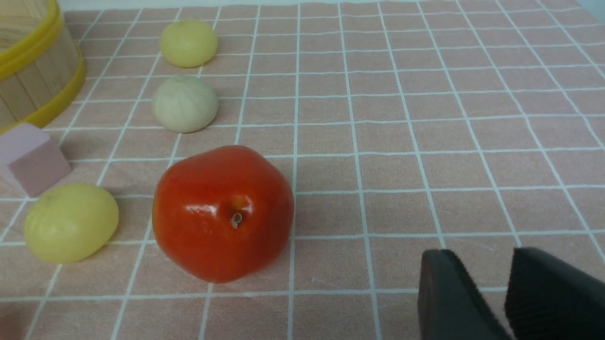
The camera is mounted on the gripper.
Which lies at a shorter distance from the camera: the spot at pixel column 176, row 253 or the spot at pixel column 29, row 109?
the spot at pixel column 176, row 253
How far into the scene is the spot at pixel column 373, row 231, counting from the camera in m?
about 0.284 m
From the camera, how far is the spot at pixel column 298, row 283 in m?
about 0.257 m
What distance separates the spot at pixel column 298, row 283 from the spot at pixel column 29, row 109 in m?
about 0.272 m
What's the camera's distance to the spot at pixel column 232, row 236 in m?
about 0.210 m
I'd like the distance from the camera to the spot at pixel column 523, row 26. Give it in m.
about 0.488 m
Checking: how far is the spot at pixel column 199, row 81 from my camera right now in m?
about 0.357 m
